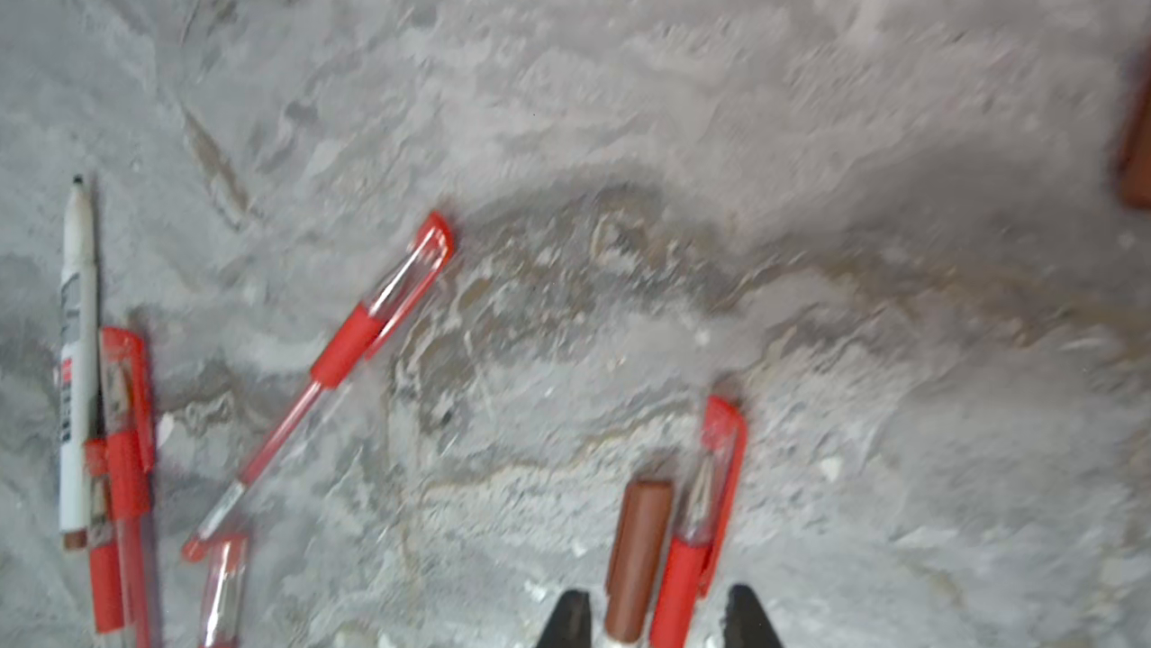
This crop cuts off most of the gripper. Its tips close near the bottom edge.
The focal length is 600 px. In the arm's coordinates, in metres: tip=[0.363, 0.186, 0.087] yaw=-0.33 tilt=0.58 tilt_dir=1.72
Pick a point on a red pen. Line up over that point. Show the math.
Red pen: at (385, 306)
Going straight down, the gripper lands at: (743, 490)
Offset right in the picture ≈ -0.114 m
Offset up in the picture ≈ 0.046 m
Picture right, in the arm's axes = (cos(yaw), sin(yaw)) = (cos(-0.33), sin(-0.33)) = (0.946, -0.324)
Picture up, in the arm's axes = (-sin(yaw), cos(yaw)) = (0.324, 0.946)
Move = offset right * picture right + offset up * picture up = -0.114 * (0.946, -0.324) + 0.046 * (0.324, 0.946) = (-0.093, 0.080) m
Target = tip + move = (0.363, 0.186) + (-0.093, 0.080) = (0.270, 0.266) m
Distance to move = sqrt((-0.093)^2 + 0.080^2) = 0.123 m
Lined up already (within 0.02 m)? 0.123 >= 0.02, so no
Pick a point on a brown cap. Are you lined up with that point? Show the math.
Brown cap: at (644, 517)
Going straight down, the gripper lands at: (743, 490)
Offset right in the picture ≈ -0.026 m
Offset up in the picture ≈ -0.007 m
Picture right, in the arm's axes = (cos(yaw), sin(yaw)) = (cos(-0.33), sin(-0.33)) = (0.946, -0.324)
Picture up, in the arm's axes = (-sin(yaw), cos(yaw)) = (0.324, 0.946)
Move = offset right * picture right + offset up * picture up = -0.026 * (0.946, -0.324) + (-0.007) * (0.324, 0.946) = (-0.027, 0.002) m
Target = tip + move = (0.363, 0.186) + (-0.027, 0.002) = (0.336, 0.188) m
Distance to move = sqrt((-0.027)^2 + 0.002^2) = 0.027 m
Lined up (within 0.02 m)? 0.027 >= 0.02, so no
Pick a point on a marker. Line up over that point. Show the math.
Marker: at (79, 348)
Going straight down, the gripper lands at: (743, 490)
Offset right in the picture ≈ -0.258 m
Offset up in the picture ≈ 0.031 m
Picture right, in the arm's axes = (cos(yaw), sin(yaw)) = (cos(-0.33), sin(-0.33)) = (0.946, -0.324)
Picture up, in the arm's axes = (-sin(yaw), cos(yaw)) = (0.324, 0.946)
Move = offset right * picture right + offset up * picture up = -0.258 * (0.946, -0.324) + 0.031 * (0.324, 0.946) = (-0.234, 0.113) m
Target = tip + move = (0.363, 0.186) + (-0.234, 0.113) = (0.129, 0.299) m
Distance to move = sqrt((-0.234)^2 + 0.113^2) = 0.260 m
Lined up already (within 0.02 m)? 0.260 >= 0.02, so no
